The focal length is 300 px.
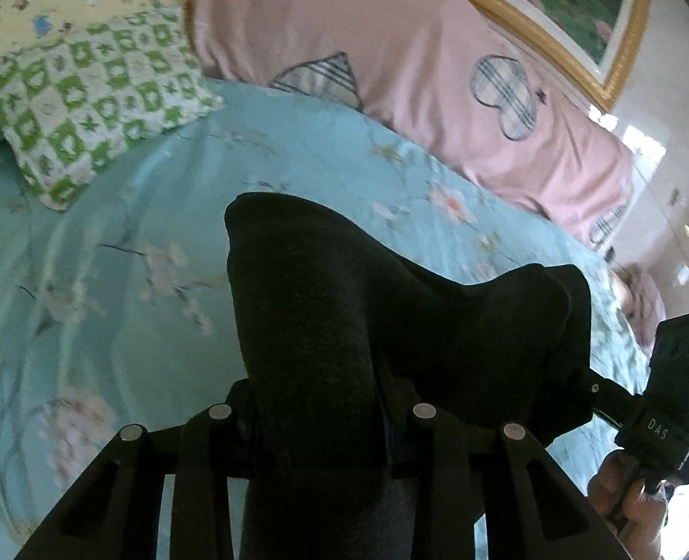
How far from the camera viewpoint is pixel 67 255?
18.7 cm

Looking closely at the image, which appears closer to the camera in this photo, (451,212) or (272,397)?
(272,397)

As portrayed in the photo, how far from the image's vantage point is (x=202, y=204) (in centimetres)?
29.6

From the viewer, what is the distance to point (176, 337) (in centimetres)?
20.1

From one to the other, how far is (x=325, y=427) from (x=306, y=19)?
593 mm

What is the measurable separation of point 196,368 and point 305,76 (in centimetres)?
53.0

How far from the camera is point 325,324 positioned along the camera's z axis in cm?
10.4

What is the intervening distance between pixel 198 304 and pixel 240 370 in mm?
65

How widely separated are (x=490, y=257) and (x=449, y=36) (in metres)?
0.423

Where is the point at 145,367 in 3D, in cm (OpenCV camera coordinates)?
(-13.8, 6.3, 17.4)

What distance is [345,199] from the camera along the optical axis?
0.397 m

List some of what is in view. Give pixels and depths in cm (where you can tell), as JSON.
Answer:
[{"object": "green checked pillow", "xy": [96, 91], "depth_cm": 21.9}, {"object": "black pants", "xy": [328, 318], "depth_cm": 10.6}, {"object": "yellow patterned pillow", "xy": [7, 17]}, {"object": "blue floral bedsheet", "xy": [80, 250], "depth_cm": 19.7}]

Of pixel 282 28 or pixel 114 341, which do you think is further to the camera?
pixel 282 28

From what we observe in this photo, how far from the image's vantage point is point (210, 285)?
243mm

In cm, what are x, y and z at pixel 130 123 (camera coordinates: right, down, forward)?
(-27.9, -20.8, 28.8)

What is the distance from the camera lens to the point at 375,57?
17.55 inches

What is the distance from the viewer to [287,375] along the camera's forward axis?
89mm
